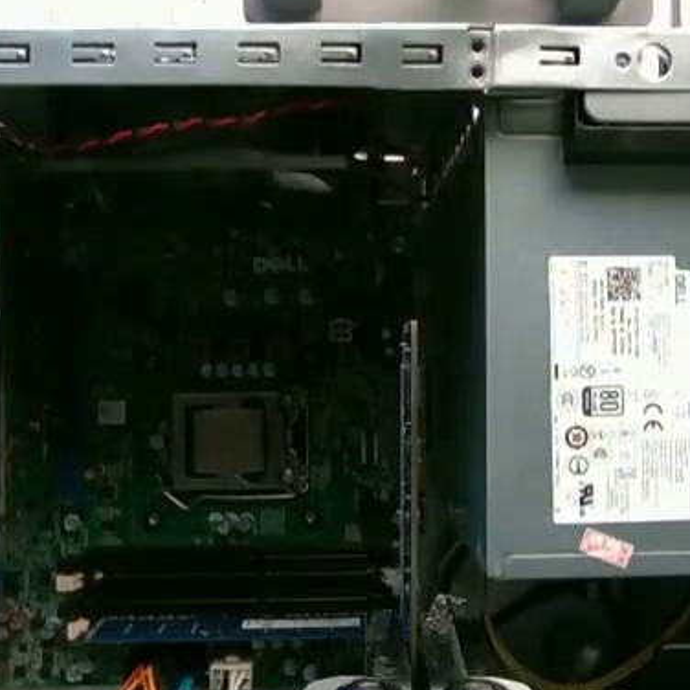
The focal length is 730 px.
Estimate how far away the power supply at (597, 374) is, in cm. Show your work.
True size ≈ 12.0 cm
Edge pixels: (597, 166), (597, 575)
Size in the image = 575 − 166 = 409 px
Depth = focal length × true size / size in the image = 730 × 12.0 / 409 = 21.4 cm
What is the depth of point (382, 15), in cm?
36.2
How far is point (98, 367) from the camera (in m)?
0.349
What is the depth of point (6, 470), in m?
0.278
